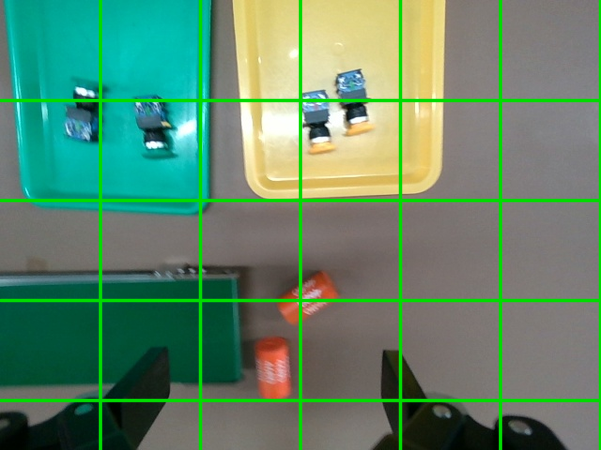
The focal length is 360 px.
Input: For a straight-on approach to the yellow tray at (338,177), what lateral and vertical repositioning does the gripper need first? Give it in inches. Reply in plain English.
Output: Translate 2.6 inches to the right and 3.4 inches up.
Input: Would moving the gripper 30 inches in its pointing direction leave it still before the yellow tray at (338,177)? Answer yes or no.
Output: no
